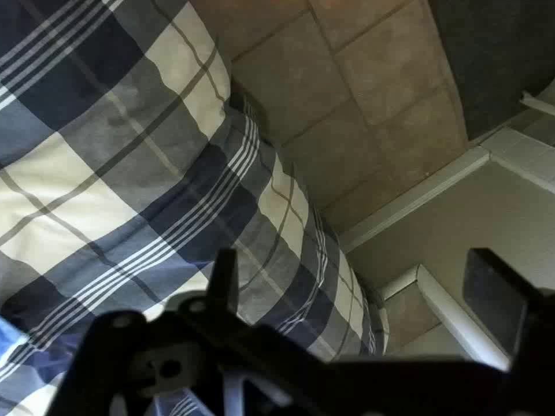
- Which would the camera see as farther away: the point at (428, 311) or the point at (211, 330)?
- the point at (428, 311)
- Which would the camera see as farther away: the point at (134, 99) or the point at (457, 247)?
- the point at (457, 247)
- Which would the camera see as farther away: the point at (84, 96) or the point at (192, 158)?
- the point at (192, 158)
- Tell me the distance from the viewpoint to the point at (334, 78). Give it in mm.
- 1331mm
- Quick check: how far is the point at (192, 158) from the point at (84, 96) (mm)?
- 161mm
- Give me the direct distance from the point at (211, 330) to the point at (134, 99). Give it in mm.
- 493mm
